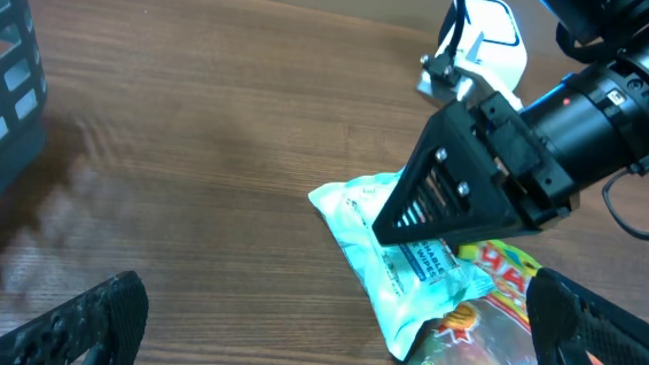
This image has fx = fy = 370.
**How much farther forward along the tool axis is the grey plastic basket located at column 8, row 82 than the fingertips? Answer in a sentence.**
Measured along the approach axis, the fingertips are short of the grey plastic basket located at column 8, row 82 by 14.3 cm.

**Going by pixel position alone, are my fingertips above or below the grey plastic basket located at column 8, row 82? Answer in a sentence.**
The fingertips appear below the grey plastic basket located at column 8, row 82 in the camera image.

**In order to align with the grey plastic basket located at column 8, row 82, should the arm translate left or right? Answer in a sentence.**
For alignment with the grey plastic basket located at column 8, row 82, the direction of travel is left.

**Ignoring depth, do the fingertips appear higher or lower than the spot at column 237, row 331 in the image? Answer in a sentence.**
In the image, the fingertips appear higher than the spot at column 237, row 331.

